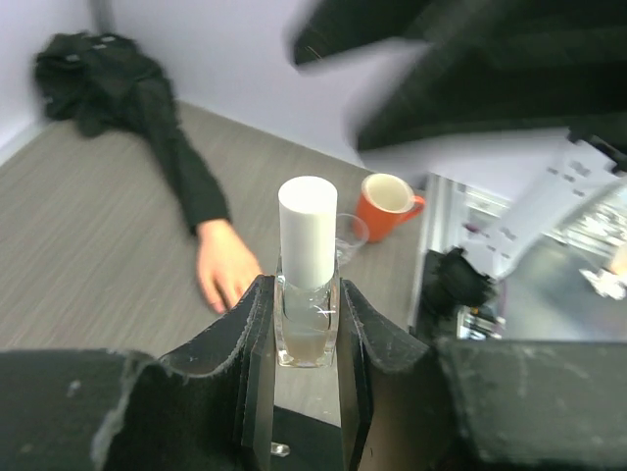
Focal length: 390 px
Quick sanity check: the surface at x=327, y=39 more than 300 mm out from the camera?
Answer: No.
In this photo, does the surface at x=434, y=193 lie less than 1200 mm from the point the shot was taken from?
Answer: Yes.
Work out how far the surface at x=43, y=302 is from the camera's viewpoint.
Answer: The depth is 508 mm.
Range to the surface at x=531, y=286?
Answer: It's 705 mm away.
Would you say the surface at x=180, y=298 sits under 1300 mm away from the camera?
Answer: Yes.
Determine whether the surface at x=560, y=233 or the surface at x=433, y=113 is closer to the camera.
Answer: It's the surface at x=433, y=113.
